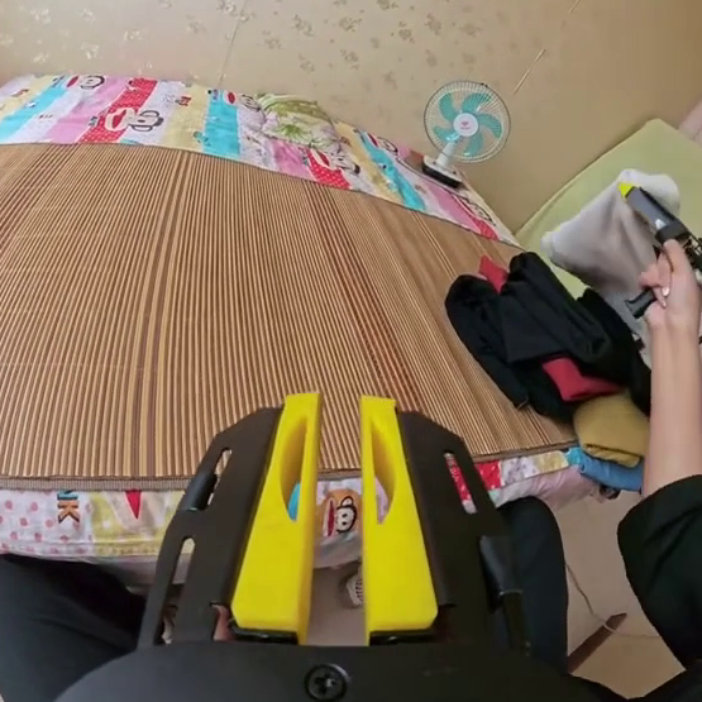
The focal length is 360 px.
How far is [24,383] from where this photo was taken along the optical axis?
299mm

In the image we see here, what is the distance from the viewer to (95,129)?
73.7 cm

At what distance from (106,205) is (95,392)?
16.68 inches

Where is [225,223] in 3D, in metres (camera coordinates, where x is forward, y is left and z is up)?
(0.659, 0.241, 0.255)

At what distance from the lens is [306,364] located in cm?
50.8

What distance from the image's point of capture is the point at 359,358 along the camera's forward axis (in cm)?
56.5

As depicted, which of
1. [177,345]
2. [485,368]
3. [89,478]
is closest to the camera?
[89,478]

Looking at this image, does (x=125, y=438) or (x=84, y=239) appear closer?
(x=125, y=438)

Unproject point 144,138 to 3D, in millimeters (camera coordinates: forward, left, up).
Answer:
(778, 534, 586)

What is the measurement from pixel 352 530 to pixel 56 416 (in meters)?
0.362

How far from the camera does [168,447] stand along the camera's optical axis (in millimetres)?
340

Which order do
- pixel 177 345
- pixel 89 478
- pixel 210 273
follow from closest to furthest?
1. pixel 89 478
2. pixel 177 345
3. pixel 210 273

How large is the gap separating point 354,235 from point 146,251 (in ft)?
1.550

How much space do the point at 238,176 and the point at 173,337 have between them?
0.562 meters

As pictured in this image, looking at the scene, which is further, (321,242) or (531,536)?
(321,242)

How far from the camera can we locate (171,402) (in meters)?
0.375

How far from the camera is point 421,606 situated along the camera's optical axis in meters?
0.058

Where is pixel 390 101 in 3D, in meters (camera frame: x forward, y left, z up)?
(1.506, -0.190, 1.200)

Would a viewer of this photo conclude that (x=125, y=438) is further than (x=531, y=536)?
No

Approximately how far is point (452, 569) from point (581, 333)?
67.8cm

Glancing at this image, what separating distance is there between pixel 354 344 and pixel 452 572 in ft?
1.711

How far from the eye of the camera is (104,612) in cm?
24.9

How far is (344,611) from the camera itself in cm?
79.8
